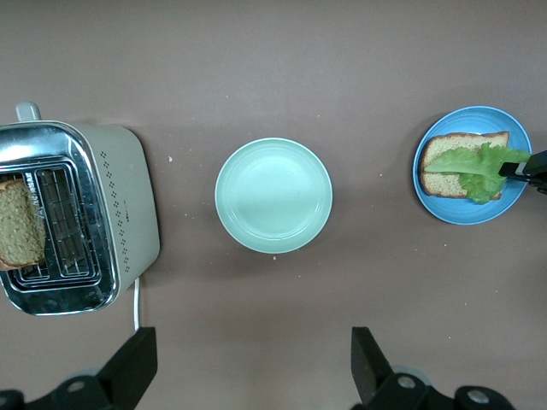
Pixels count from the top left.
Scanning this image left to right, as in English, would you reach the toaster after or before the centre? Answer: before
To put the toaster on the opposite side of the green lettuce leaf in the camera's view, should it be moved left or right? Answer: right
